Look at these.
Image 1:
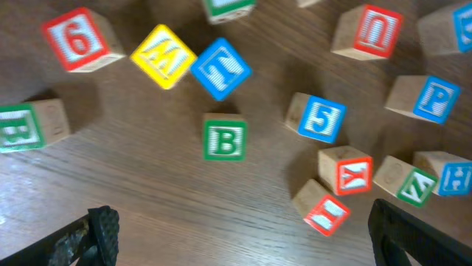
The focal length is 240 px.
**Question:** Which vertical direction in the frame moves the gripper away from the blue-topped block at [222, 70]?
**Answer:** Down.

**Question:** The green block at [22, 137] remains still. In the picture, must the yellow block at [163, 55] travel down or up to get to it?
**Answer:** Down.

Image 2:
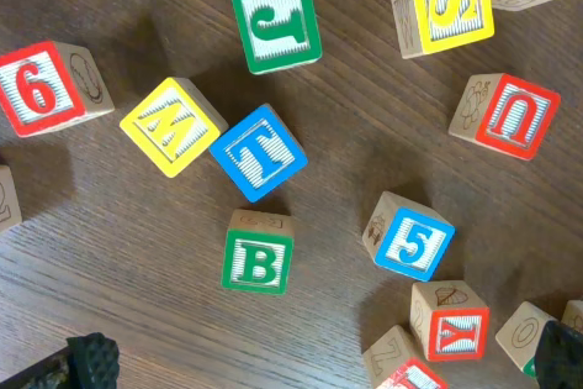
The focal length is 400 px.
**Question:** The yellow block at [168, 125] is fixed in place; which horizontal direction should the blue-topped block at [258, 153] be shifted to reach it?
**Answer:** Left.

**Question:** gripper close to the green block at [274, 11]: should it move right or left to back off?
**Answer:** Right.

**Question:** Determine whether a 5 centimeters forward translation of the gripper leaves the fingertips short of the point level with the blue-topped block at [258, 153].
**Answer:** Yep.

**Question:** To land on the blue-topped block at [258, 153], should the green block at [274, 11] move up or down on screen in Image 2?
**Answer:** Down.

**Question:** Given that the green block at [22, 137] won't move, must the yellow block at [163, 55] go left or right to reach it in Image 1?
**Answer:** Left.

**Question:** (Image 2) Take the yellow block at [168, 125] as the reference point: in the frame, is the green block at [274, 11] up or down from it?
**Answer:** Up.

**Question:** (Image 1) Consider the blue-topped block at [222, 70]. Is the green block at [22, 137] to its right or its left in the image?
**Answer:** Left.

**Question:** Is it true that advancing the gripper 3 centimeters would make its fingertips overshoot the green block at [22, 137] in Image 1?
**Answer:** Nope.

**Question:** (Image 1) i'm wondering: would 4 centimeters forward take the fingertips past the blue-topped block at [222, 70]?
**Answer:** Nope.

